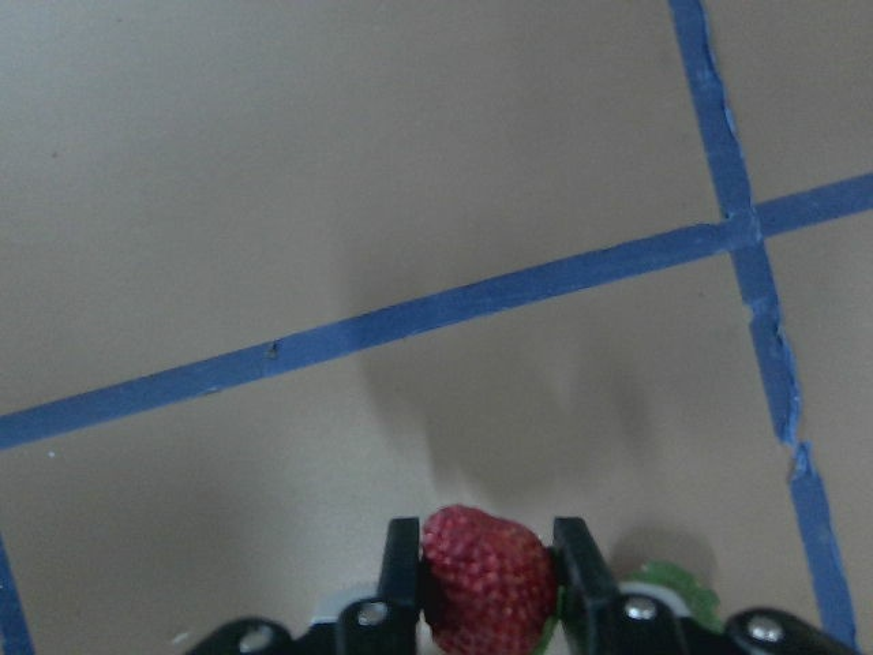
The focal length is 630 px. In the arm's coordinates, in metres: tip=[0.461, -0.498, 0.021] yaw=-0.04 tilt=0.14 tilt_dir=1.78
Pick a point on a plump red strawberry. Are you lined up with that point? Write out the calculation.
Plump red strawberry: at (487, 586)
Spot straight below the gripper: (486, 557)
Gap right in the picture ≈ -0.001 m
Gap up in the picture ≈ 0.000 m
Picture right, in the arm's axes = (cos(yaw), sin(yaw)) = (cos(-0.04), sin(-0.04)) = (0.999, -0.040)
Picture up, in the arm's axes = (-sin(yaw), cos(yaw)) = (0.040, 0.999)
Move = gap right × picture right + gap up × picture up = -0.001 × (0.999, -0.040) + 0.000 × (0.040, 0.999) = (-0.001, 0.000) m
New position = tip + move = (0.461, -0.498) + (-0.001, 0.000) = (0.460, -0.498) m
Distance to move = √((-0.001)² + 0.000²) = 0.001 m
Lined up (within 0.02 m)? 0.001 < 0.02, so yes
